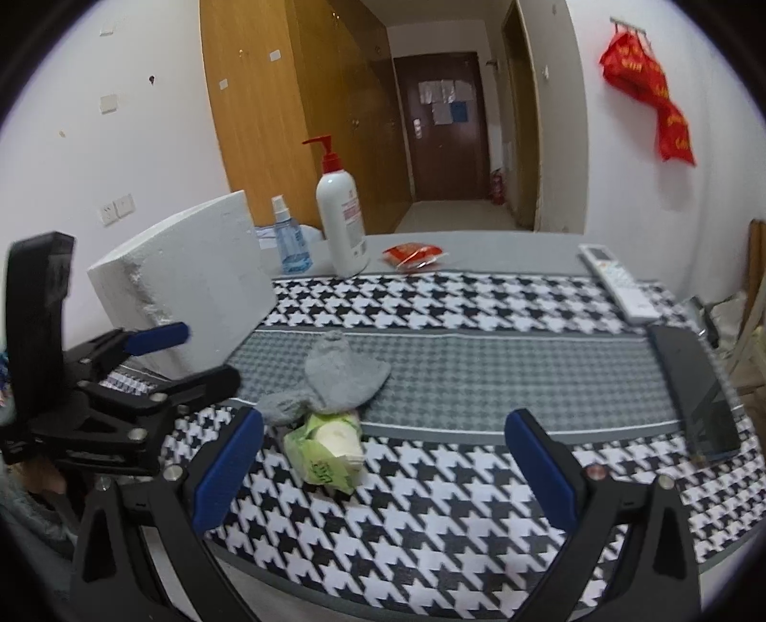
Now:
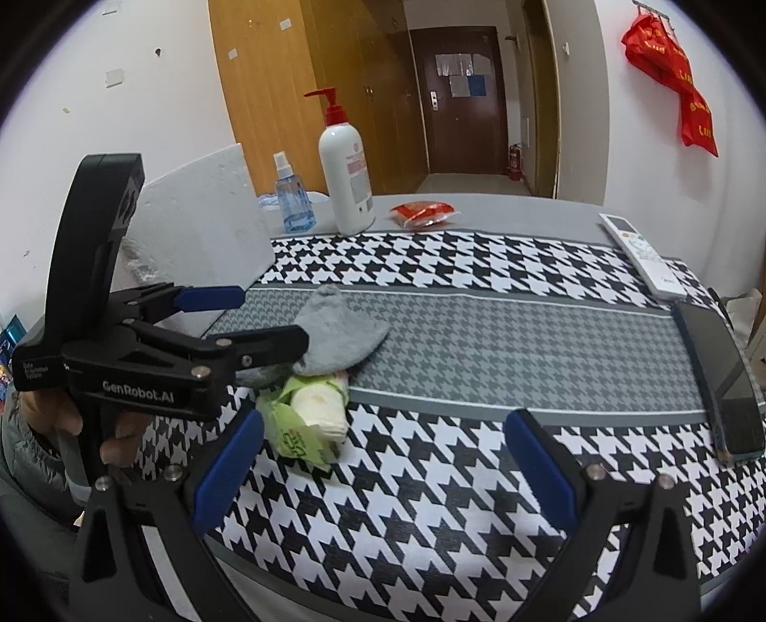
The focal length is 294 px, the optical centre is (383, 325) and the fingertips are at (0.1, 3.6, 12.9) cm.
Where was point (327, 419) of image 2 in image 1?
[348, 451]
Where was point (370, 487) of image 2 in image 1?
[385, 505]
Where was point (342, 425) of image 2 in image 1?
[360, 454]
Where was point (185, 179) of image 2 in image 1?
[192, 227]
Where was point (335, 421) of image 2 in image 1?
[354, 452]
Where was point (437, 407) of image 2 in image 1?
[437, 436]
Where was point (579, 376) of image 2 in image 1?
[559, 402]
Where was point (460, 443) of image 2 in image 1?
[459, 465]
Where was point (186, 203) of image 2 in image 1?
[195, 250]
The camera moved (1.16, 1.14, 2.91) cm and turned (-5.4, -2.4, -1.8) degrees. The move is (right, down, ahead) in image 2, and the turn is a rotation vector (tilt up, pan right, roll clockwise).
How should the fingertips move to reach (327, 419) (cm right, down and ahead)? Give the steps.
Match in image 1: (348, 451)
Lens distortion: small
Without the rotation = (348, 451) rotated by (5.4, 2.4, 1.8) degrees = (358, 418)
Parallax in x = 358 − 327 = 31 px
Pixels from centre = 358 − 383 = -25 px
Depth = (focal length × move right − pixels from centre × move ahead) / parallax = (294 × 1.16 − (-25) × 2.91) / 31 = (341.04 − (-72.75)) / 31 = 413.79 / 31 = 13.3 cm
Right of the camera ≈ -2.7 cm
Down from the camera ≈ 4.5 cm
From the fingertips = (right, down, depth) − fingertips = (-2.7, 4.5, 13.3) − (0.1, 3.6, 12.9) = (-2.8, 0.9, 0.4) cm
Between the fingers? maybe
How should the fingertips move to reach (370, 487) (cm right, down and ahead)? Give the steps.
Match in image 1: (385, 505)
Lens distortion: large, but it mostly cancels out here
Without the rotation = (385, 505) rotated by (5.4, 2.4, 1.8) degrees = (392, 469)
Parallax in x = 392 − 370 = 22 px
Pixels from centre = 392 − 383 = 9 px
Depth = (focal length × move right − pixels from centre × move ahead) / parallax = (294 × 1.16 − 9 × 2.91) / 22 = (341.04 − 26.19) / 22 = 314.85 / 22 = 14.3 cm
Right of the camera ≈ -0.7 cm
Down from the camera ≈ 8.8 cm
From the fingertips = (right, down, depth) − fingertips = (-0.7, 8.8, 14.3) − (0.1, 3.6, 12.9) = (-0.8, 5.2, 1.4) cm
Between the fingers? no
